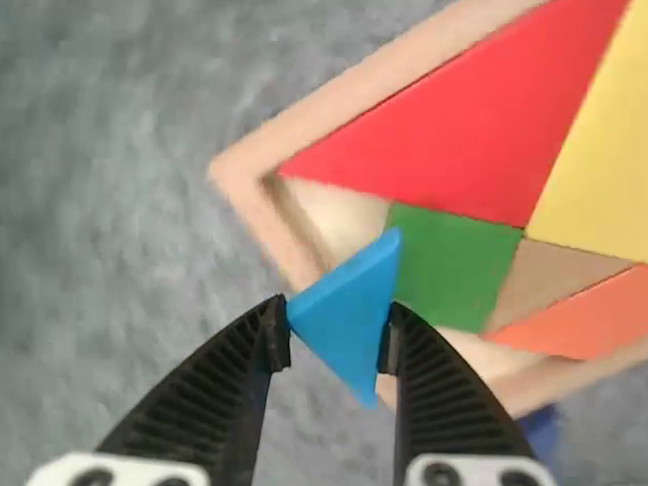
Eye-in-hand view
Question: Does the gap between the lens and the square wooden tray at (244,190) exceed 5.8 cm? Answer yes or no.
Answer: yes

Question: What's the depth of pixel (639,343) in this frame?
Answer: about 14.8 cm

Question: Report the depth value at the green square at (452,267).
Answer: about 13.1 cm

